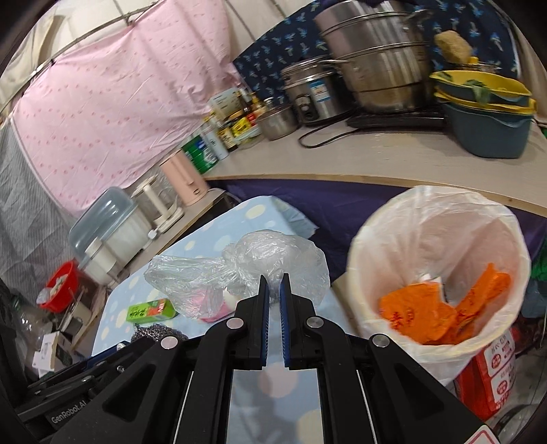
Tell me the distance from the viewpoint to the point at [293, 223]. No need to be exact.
23 in.
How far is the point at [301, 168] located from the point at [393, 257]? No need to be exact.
12 in.
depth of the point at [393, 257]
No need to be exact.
12 in.
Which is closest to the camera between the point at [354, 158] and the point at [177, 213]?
The point at [354, 158].
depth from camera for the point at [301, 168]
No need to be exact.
19 in.
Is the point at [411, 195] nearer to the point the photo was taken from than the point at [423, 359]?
No.
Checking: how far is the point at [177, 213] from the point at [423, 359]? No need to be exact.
36 in.
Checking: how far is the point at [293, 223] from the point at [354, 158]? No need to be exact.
10 in.
